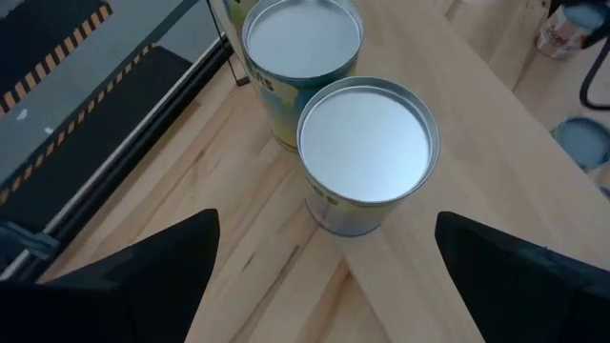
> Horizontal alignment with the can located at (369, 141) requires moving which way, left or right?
Right
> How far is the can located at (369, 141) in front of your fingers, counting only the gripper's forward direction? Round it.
~5 cm
